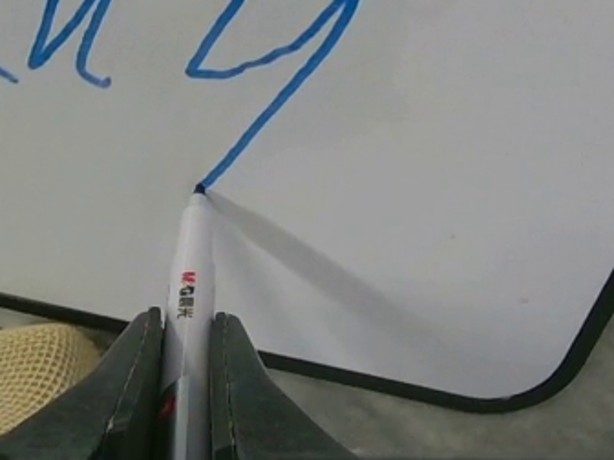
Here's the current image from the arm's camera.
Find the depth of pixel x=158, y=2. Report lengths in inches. 6.4 in
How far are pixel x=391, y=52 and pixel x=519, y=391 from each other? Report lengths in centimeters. 11.0 cm
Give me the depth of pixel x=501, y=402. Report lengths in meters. 0.221 m
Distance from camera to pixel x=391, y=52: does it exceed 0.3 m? no
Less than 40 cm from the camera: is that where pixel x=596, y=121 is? yes
